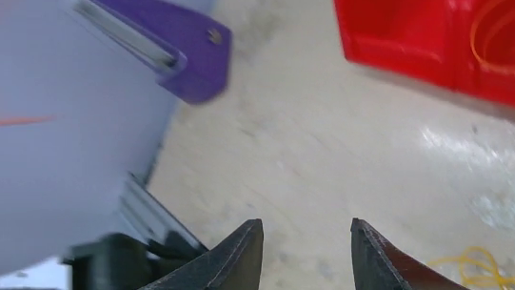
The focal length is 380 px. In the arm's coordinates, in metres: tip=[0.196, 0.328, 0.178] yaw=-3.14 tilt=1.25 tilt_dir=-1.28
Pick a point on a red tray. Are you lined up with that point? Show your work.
Red tray: at (407, 3)
Going straight down, the gripper lands at: (464, 255)
Offset right in the picture ≈ -0.025 m
Offset up in the picture ≈ 0.238 m
Picture right, in the arm's axes = (cos(yaw), sin(yaw)) = (cos(-3.14), sin(-3.14)) = (-1.000, -0.002)
Picture up, in the arm's axes = (-sin(yaw), cos(yaw)) = (0.002, -1.000)
Move = offset right · picture right + offset up · picture up = -0.025 · (-1.000, -0.002) + 0.238 · (0.002, -1.000) = (0.025, -0.238) m
New position = tip + move = (0.196, 0.328) + (0.025, -0.238) = (0.221, 0.090) m
Length of the move = √(0.025² + (-0.238)²) = 0.239 m
Lined up (within 0.02 m)? 0.239 ≥ 0.02, so no
